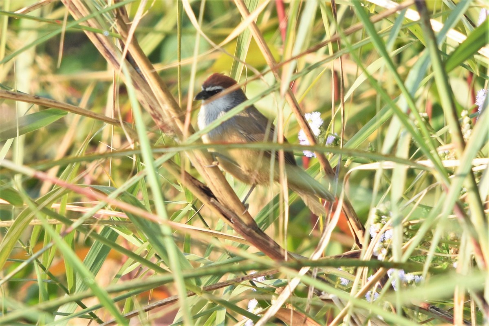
By my estimate, the white flower cluster at x=401, y=279 is 563 millimetres from the camera.
Judging from the image, the white flower cluster at x=401, y=279 is about 42 millimetres long.
The real width of the bird at x=251, y=133 is roughly 66 millimetres.
The white flower cluster at x=401, y=279 and the bird at x=251, y=133 are 303 millimetres apart.
The actual length of the bird at x=251, y=133 is close to 169 millimetres.
